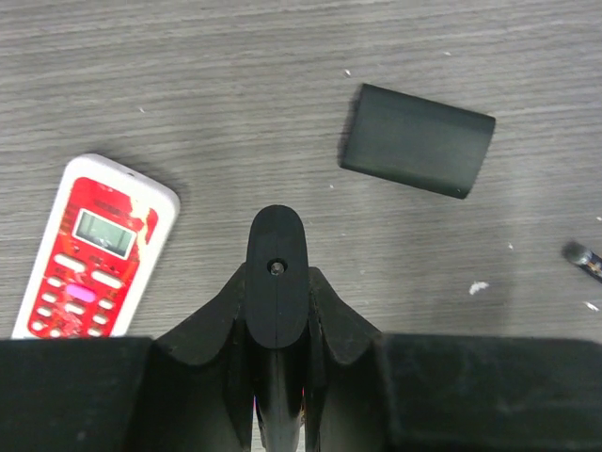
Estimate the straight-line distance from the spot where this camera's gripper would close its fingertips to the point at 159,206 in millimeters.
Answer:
73

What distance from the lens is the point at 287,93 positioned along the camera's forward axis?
0.611ft

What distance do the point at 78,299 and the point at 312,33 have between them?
0.559 ft

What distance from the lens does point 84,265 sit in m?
0.193

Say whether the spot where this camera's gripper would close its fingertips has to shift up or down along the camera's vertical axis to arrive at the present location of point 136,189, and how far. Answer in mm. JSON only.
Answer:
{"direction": "up", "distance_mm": 35}

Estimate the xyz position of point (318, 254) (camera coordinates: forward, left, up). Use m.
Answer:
(0.213, -0.009, -0.015)

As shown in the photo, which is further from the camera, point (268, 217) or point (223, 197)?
point (223, 197)

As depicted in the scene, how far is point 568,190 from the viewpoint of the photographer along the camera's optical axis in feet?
0.673

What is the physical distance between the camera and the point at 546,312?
228 millimetres

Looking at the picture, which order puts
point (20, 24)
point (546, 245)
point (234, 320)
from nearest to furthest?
point (234, 320), point (20, 24), point (546, 245)

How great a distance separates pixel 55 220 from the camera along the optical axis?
187mm

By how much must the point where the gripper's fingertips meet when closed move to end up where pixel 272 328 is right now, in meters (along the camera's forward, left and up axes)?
(-0.063, -0.003, -0.003)

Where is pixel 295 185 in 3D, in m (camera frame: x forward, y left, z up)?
(0.200, 0.003, 0.020)

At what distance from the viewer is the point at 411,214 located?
0.207 meters

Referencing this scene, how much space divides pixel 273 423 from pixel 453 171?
13.8cm

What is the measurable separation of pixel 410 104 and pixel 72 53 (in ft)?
0.503

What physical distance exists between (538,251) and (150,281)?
20.5cm

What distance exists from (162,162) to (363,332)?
0.145m

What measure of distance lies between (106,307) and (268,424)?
12.9cm

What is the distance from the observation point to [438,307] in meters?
0.225

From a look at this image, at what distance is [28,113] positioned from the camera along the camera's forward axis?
0.185m

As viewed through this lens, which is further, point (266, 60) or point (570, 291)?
point (570, 291)

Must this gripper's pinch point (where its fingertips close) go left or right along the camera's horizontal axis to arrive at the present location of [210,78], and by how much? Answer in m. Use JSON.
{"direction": "left", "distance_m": 0.032}

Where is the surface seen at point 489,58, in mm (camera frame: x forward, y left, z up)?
(184, -84, 75)

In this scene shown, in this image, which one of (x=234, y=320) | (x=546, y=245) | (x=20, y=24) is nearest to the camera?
(x=234, y=320)

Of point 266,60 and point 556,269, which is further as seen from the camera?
point 556,269

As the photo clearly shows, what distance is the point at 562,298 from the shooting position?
0.225 metres
